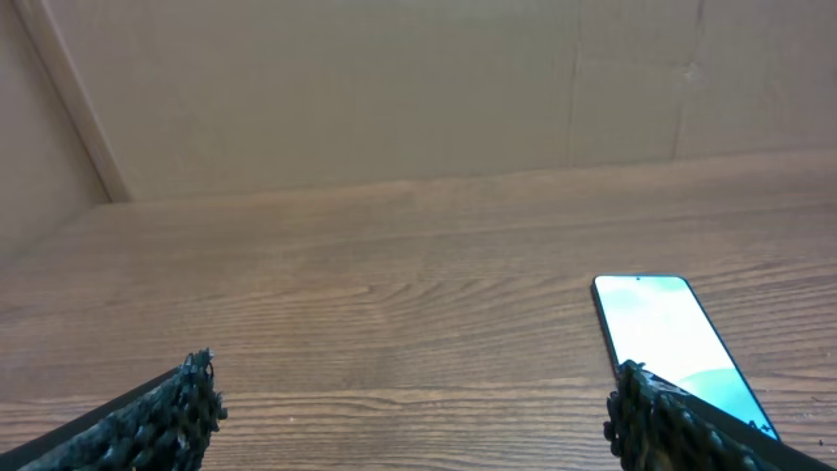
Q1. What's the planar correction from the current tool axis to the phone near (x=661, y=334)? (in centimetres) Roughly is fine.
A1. right 17 and down 12

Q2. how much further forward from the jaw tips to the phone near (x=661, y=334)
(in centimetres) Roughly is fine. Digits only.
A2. 17

